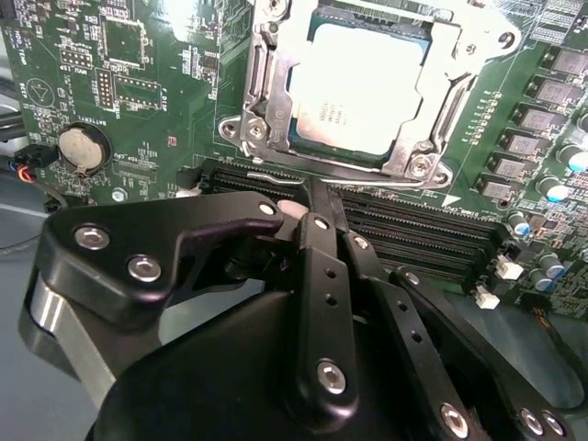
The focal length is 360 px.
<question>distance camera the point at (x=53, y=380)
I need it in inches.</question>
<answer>4.8 inches.</answer>
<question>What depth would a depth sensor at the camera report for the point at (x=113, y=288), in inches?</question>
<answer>2.5 inches.</answer>
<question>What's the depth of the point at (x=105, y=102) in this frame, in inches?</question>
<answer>6.2 inches.</answer>
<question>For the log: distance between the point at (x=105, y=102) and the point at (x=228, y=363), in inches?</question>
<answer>5.5 inches.</answer>
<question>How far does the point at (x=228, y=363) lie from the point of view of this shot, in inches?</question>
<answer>2.5 inches.</answer>
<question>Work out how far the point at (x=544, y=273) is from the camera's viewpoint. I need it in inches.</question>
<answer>6.9 inches.</answer>
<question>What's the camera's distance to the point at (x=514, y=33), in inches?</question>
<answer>5.0 inches.</answer>
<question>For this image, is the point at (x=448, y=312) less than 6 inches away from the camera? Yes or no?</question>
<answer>Yes.</answer>
